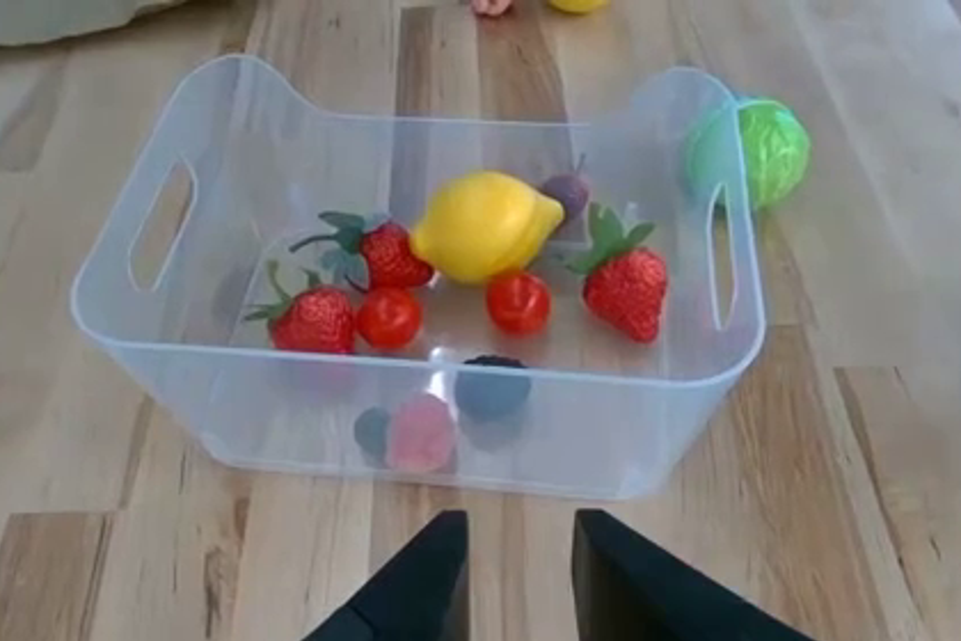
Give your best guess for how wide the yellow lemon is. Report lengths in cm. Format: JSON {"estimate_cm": 4.6}
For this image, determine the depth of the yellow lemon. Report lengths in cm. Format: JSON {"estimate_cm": 27.6}
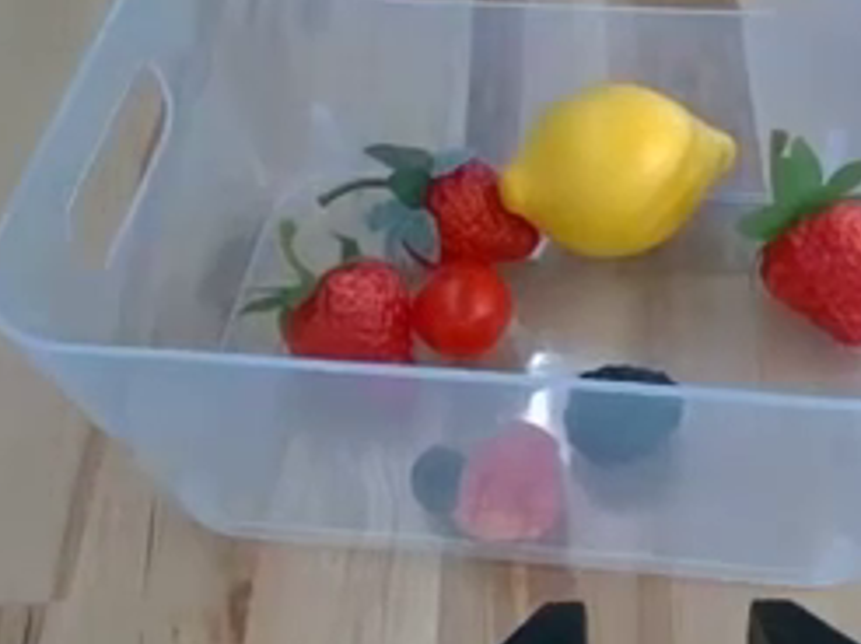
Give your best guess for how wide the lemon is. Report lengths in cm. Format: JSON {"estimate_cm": 4.5}
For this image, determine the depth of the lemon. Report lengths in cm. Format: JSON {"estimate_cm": 27.6}
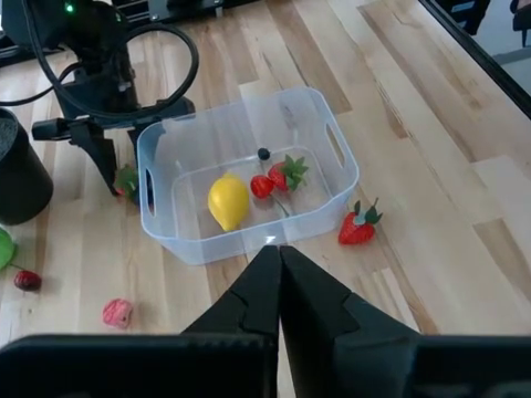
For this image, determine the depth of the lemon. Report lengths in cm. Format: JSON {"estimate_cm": 35.8}
